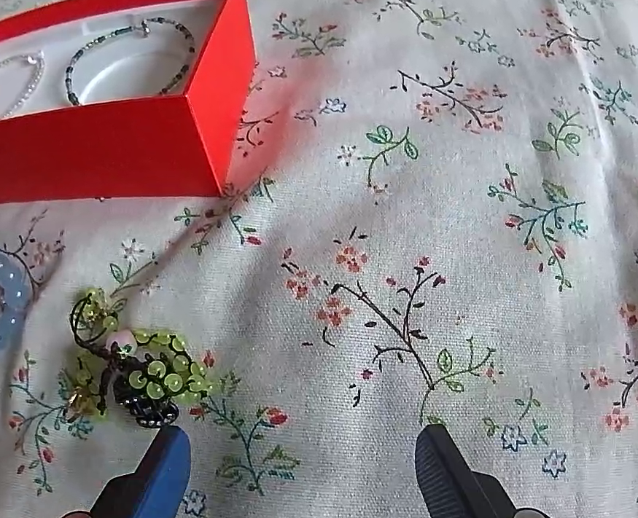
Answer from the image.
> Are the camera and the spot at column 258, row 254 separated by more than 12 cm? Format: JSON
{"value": true}
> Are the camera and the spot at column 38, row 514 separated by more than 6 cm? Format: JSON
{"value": true}
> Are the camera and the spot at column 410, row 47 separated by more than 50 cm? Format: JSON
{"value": false}
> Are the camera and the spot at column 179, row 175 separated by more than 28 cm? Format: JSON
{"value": false}
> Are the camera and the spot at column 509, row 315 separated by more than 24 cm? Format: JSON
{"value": false}
